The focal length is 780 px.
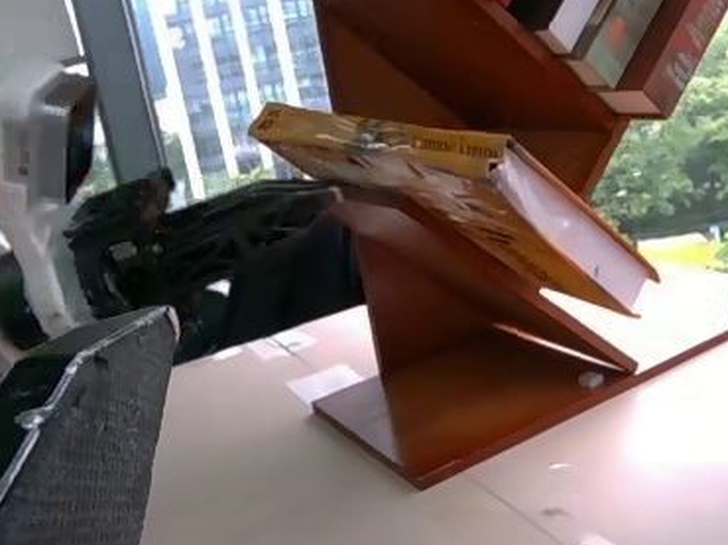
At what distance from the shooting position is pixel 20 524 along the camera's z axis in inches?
2.47

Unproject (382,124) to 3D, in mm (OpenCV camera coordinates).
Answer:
(10, -77, 403)

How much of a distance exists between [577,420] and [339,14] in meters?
0.32

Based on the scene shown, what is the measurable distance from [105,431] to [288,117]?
0.42m

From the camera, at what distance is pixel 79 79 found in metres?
0.30

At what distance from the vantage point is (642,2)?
44.7 cm

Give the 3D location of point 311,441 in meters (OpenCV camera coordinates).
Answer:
(-0.037, 0.120, 0.554)

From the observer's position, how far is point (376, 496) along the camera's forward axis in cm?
47.5

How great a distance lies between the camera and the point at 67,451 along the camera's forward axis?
71mm

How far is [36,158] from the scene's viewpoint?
287 mm

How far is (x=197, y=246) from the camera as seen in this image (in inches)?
12.70

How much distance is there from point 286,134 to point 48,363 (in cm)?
41.2

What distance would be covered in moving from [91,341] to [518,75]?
0.43m

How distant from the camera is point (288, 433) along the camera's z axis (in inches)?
22.57

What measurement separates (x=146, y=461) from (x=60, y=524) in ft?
0.08

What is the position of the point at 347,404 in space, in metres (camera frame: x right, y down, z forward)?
(-0.012, 0.100, 0.590)

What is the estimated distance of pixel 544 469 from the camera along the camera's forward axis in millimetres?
475

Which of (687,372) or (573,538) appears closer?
(573,538)

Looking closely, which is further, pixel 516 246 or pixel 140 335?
pixel 516 246

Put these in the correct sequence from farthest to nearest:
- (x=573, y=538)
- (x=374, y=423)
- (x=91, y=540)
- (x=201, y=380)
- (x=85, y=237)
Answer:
(x=201, y=380) → (x=374, y=423) → (x=573, y=538) → (x=85, y=237) → (x=91, y=540)

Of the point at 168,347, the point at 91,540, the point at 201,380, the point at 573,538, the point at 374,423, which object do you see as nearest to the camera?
the point at 91,540

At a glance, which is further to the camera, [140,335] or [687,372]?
[687,372]

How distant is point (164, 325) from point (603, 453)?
435 millimetres
